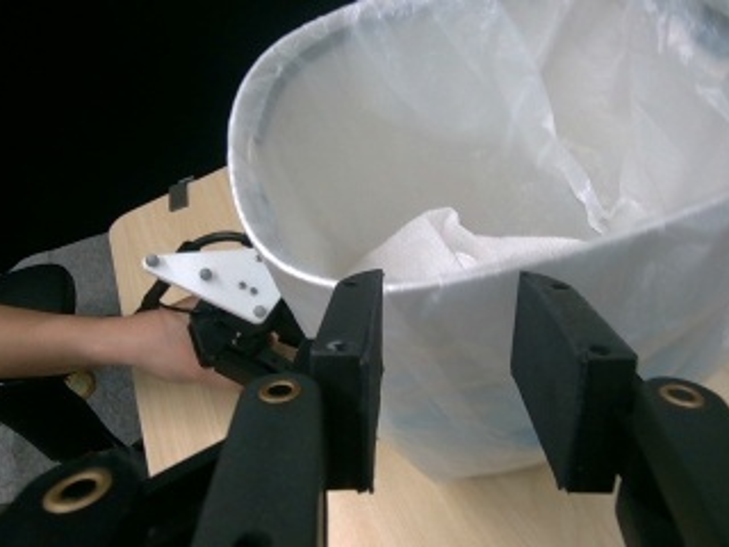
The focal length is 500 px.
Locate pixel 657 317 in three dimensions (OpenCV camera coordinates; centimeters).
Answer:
(8.6, 1.3, 13.9)

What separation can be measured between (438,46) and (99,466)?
9.71 inches

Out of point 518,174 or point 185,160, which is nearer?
point 518,174

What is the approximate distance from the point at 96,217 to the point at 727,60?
1403mm

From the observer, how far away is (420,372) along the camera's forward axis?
162 millimetres

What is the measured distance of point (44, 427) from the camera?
57.3 centimetres

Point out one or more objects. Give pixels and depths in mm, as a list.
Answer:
- bin wall (488, 343): 147 mm

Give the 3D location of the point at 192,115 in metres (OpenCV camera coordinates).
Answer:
(-0.406, -0.377, 1.207)

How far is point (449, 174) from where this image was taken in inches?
11.33

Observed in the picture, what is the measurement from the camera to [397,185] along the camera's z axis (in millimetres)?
288

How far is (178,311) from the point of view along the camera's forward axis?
367 mm

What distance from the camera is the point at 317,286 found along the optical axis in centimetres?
14.5

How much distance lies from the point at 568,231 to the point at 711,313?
0.14 metres

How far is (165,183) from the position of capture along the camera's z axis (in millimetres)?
1312

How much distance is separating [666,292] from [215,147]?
128.2cm

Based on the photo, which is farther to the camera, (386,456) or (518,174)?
(386,456)

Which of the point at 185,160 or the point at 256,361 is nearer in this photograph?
the point at 256,361

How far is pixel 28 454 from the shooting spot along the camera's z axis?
1.23m
